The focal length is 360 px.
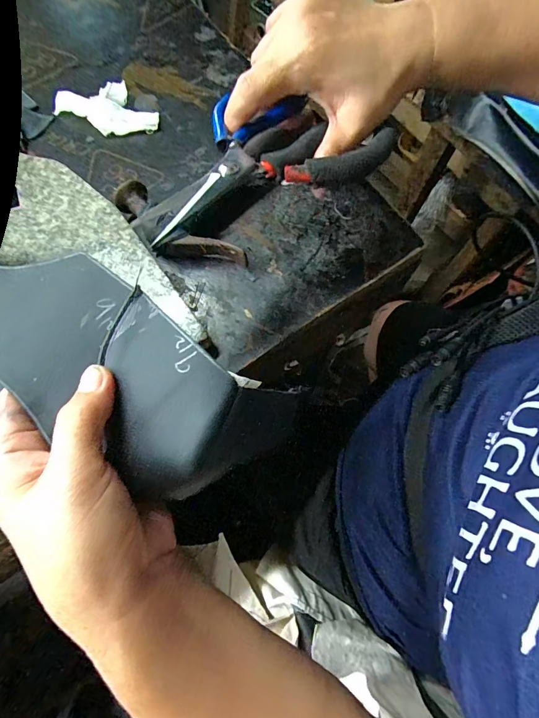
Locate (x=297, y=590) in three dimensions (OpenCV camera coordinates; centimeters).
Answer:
(3.2, 26.7, 41.6)

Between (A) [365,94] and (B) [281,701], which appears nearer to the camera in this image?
(B) [281,701]

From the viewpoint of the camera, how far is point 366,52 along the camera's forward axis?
220 millimetres

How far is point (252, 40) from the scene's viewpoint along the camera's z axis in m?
1.215

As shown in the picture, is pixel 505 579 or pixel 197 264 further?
pixel 197 264

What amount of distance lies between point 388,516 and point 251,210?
0.292 m

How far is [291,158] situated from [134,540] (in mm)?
229

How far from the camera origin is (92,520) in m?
0.144

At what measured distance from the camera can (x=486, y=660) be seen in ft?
0.548

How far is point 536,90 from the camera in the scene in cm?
24.9

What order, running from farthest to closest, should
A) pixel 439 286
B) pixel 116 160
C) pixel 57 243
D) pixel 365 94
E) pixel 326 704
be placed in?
1. pixel 439 286
2. pixel 116 160
3. pixel 57 243
4. pixel 365 94
5. pixel 326 704

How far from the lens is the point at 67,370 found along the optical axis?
7.25 inches

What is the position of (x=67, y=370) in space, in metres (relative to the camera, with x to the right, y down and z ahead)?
(-0.103, 0.006, 0.184)

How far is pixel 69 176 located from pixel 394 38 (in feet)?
0.895

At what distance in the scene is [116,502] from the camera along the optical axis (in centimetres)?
15.4

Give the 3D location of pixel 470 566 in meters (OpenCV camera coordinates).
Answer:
(0.108, 0.112, 0.194)

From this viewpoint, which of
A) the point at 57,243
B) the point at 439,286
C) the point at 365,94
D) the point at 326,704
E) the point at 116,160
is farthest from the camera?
the point at 439,286

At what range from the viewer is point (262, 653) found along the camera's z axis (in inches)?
7.82

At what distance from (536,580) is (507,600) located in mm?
16

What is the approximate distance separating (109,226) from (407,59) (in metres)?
0.242

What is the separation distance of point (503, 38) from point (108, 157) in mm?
323

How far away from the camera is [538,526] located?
0.581 ft

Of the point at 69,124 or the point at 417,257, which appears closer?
the point at 417,257
